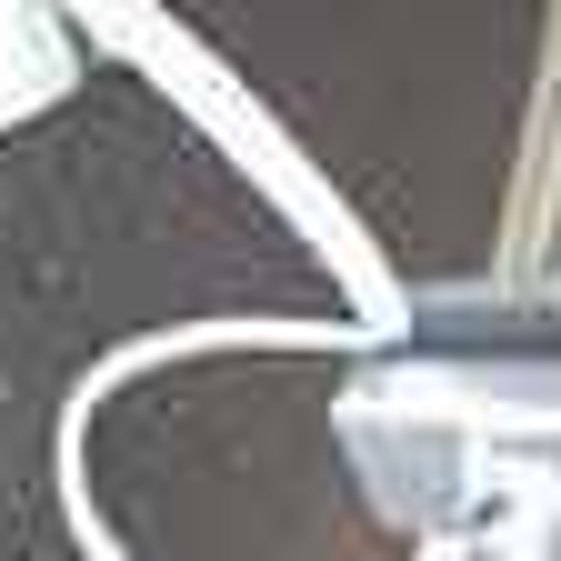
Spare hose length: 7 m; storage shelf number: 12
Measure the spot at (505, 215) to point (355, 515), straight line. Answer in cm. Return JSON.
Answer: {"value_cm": 12.4}
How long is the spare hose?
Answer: The spare hose is 7 m long.
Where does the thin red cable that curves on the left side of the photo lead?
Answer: The thin curving cable is white, not red, and it leads to the small blue piece on the right.
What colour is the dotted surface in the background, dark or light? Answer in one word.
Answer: Dark
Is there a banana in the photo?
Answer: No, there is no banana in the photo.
